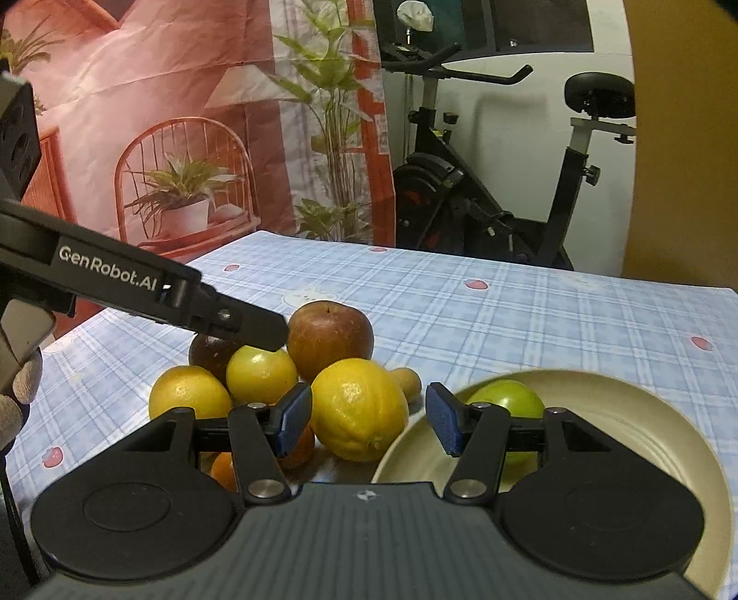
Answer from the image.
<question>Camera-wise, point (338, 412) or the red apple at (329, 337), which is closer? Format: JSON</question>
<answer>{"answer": "point (338, 412)"}</answer>
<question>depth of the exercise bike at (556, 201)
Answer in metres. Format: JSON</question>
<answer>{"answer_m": 0.815}</answer>
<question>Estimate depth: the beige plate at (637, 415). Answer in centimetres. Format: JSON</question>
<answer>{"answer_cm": 16.8}</answer>
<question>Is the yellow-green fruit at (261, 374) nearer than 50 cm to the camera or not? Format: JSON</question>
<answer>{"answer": true}</answer>
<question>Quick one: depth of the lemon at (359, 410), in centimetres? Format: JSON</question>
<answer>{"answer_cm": 16.0}</answer>
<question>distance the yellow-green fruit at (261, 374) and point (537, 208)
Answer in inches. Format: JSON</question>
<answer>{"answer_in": 49.1}</answer>
